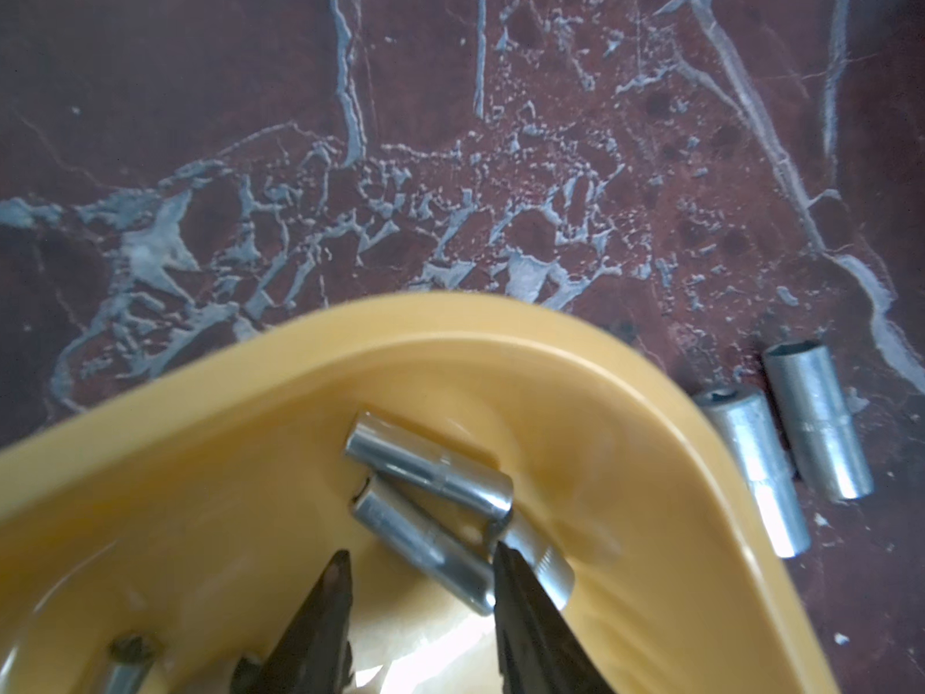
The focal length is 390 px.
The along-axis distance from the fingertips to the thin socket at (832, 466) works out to 1.3 inches.
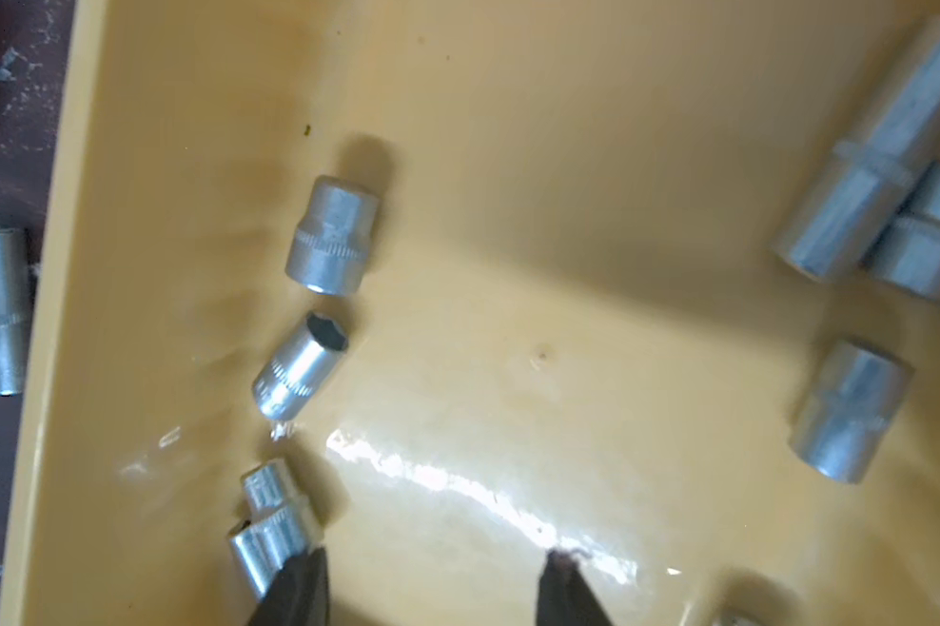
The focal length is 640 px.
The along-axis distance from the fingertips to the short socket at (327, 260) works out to 2.5 inches.
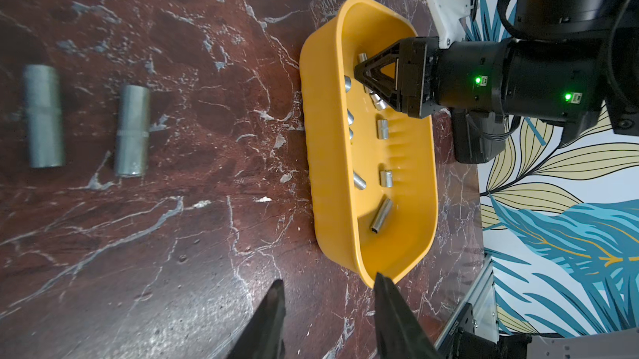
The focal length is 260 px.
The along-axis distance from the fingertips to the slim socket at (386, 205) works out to 7.8 inches.
